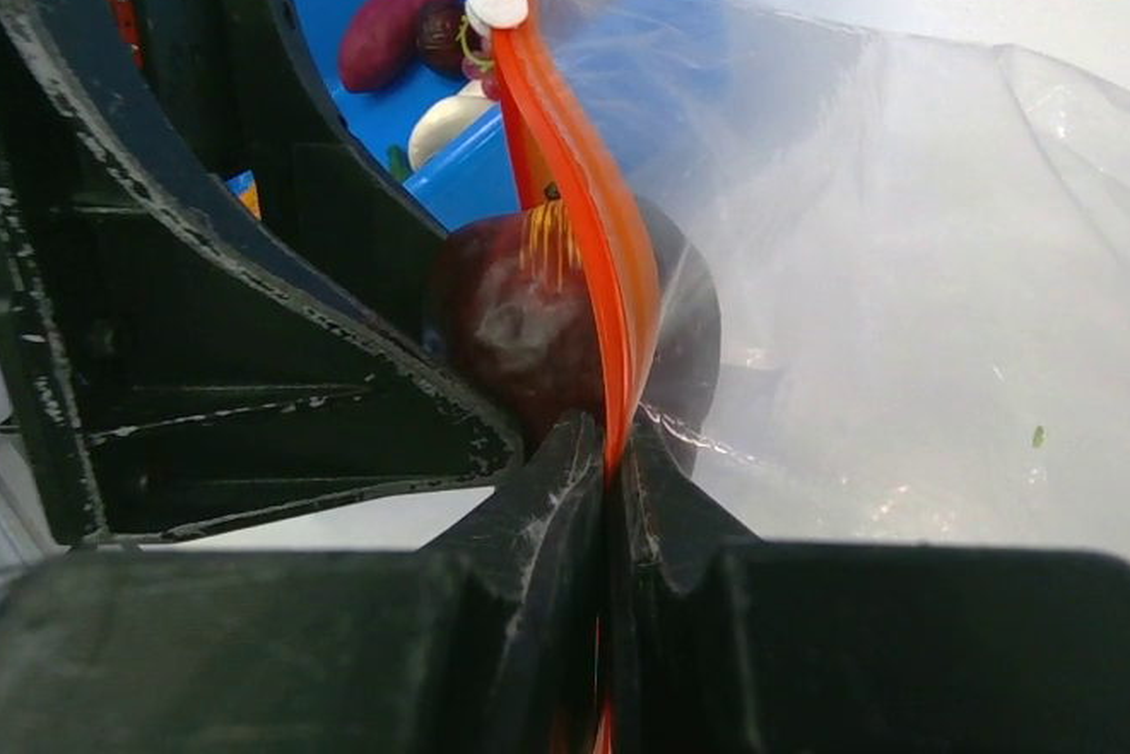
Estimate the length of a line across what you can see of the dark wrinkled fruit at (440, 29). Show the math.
Actual span ≈ 4.5 cm
Edge pixels: (440, 2), (440, 72)
Apparent span = 72 - 2 = 70 px
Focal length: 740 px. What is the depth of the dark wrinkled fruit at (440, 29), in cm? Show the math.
Distance = focal length * actual span / apparent span = 740 * 4.5 / 70 = 47.6 cm
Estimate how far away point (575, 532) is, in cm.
9.1
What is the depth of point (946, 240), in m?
0.365
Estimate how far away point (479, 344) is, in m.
0.157
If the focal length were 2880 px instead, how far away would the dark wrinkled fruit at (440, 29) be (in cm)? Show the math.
Distance = focal length * actual span / apparent span = 2880 * 4.5 / 70 = 185.1 cm
